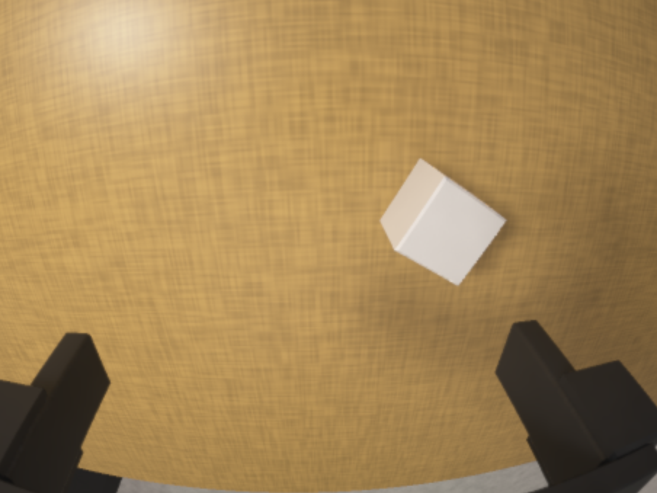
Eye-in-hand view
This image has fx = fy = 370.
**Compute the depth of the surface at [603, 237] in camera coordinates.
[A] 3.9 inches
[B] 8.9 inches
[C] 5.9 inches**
B

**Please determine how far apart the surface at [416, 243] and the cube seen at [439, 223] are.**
0.6 inches

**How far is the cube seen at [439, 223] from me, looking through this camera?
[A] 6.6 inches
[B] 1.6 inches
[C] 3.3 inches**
A

